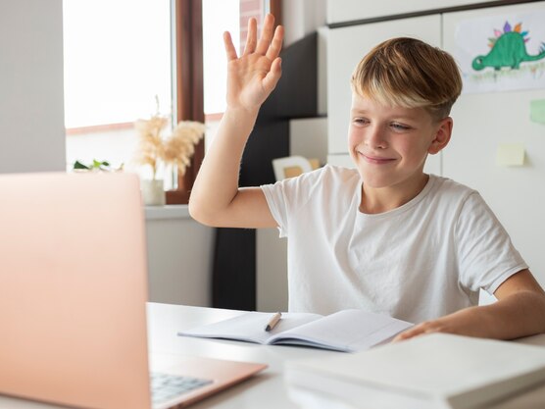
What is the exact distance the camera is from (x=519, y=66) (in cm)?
262

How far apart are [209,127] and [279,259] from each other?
2.21 ft

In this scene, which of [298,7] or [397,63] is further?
[298,7]

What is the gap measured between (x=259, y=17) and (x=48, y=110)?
177 centimetres

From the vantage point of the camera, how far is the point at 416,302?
1400 mm

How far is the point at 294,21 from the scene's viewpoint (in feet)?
12.6

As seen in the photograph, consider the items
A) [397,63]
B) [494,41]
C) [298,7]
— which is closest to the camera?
[397,63]

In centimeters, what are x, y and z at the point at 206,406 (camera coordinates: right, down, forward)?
(-7, 20, 73)

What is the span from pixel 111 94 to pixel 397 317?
2.06 m

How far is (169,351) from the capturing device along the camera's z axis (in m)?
1.01

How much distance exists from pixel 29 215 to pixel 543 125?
2.25 m

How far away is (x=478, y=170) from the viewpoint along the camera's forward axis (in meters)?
2.72

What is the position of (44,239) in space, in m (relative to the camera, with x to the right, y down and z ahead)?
(-0.21, 0.03, 0.69)

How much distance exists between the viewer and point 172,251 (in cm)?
321

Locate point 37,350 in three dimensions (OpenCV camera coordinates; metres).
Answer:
(-0.22, 0.14, 0.71)

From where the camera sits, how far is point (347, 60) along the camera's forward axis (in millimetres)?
2955

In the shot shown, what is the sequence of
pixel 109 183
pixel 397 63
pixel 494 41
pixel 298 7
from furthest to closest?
1. pixel 298 7
2. pixel 494 41
3. pixel 397 63
4. pixel 109 183

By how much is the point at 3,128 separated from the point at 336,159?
4.18ft

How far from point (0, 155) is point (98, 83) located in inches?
32.5

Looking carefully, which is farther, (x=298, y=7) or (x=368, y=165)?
(x=298, y=7)

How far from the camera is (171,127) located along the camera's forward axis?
351 centimetres

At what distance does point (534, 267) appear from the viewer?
266 centimetres

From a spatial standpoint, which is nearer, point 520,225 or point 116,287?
point 116,287
